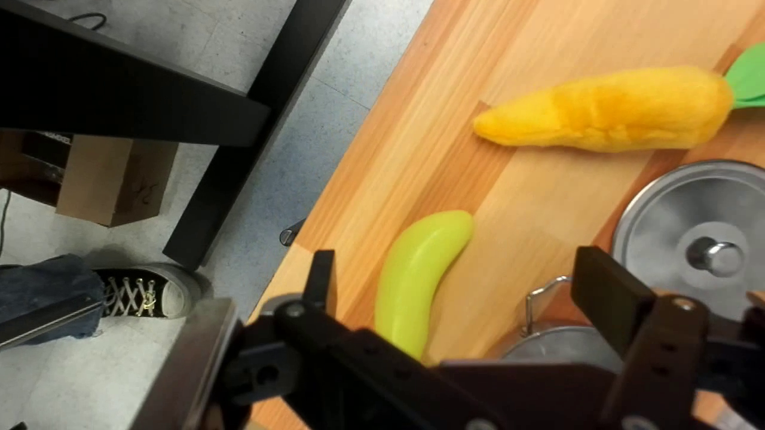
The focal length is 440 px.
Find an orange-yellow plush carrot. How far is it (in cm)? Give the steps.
Location: (603, 110)
Endpoints: (601, 75), (605, 152)
Apparent size = sqrt((605 - 601)^2 + (152 - 75)^2) = 77 px
True size ≈ 3.4 cm
Depth = focal length * true size / apparent size = 440 * 3.4 / 77 = 19.4 cm
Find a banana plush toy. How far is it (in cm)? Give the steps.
Location: (412, 280)
Endpoints: (384, 261), (438, 284)
Apparent size = sqrt((438 - 384)^2 + (284 - 261)^2) = 59 px
True size ≈ 3.0 cm
Depth = focal length * true size / apparent size = 440 * 3.0 / 59 = 22.4 cm
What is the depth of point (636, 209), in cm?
22.1
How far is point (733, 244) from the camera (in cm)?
21.2
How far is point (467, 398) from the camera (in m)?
0.075
